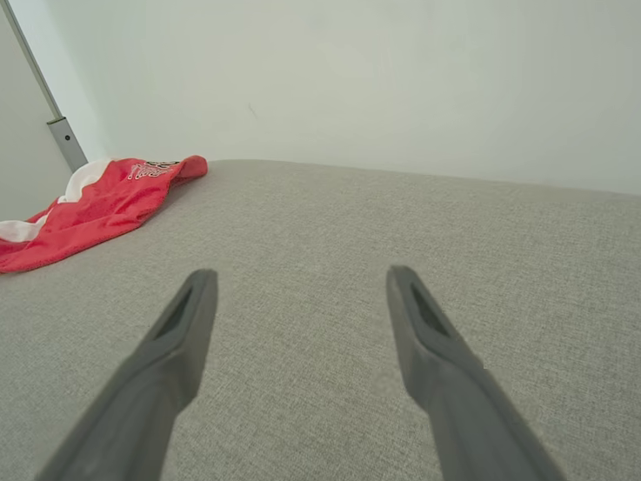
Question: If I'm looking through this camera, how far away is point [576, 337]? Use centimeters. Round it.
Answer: Close to 20 centimeters.

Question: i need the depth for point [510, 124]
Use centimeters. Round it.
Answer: That's 50 centimeters.

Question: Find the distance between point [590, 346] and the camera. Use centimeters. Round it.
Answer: It's 19 centimeters away.

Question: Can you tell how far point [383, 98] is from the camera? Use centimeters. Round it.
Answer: The camera is 58 centimeters from point [383, 98].

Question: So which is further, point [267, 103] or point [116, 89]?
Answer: point [116, 89]

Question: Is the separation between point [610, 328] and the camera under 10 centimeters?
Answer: No

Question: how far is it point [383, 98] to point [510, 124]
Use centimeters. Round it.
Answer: Approximately 17 centimeters.

